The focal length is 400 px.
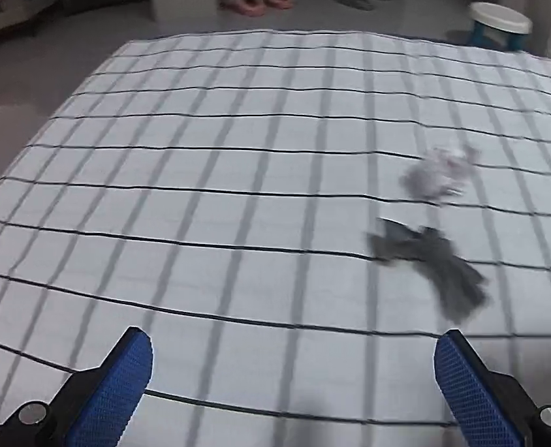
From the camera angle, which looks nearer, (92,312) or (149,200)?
(92,312)

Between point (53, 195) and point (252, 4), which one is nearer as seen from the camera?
point (53, 195)

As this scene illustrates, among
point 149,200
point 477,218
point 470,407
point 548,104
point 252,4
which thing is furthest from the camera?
point 252,4

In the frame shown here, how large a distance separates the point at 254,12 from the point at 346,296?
184.8 cm

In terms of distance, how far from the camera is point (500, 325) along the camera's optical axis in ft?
0.603

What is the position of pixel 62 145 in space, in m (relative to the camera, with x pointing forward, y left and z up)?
(0.326, 0.195, 0.072)

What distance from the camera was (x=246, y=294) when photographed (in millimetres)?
212

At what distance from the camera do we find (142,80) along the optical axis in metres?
0.395

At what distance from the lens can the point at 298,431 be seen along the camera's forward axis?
0.160m

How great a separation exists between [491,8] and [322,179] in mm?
1536

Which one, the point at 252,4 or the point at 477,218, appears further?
the point at 252,4

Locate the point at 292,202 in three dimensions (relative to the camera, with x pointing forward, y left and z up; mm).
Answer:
(255, -11, 13)

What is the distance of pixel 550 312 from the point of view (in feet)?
0.603

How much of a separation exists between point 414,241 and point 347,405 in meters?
0.095

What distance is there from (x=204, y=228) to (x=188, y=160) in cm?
7.2

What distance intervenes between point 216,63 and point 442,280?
1.064ft

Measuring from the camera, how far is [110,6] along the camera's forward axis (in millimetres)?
2291

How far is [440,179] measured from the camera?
23.4cm

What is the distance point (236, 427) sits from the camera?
16.4cm

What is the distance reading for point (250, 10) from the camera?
172.3 cm

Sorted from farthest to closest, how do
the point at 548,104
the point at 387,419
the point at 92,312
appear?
1. the point at 548,104
2. the point at 92,312
3. the point at 387,419

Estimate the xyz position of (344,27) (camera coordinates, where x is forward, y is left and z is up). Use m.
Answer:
(1.588, -0.294, 0.858)

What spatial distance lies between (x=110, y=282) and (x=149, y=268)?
0.025 meters
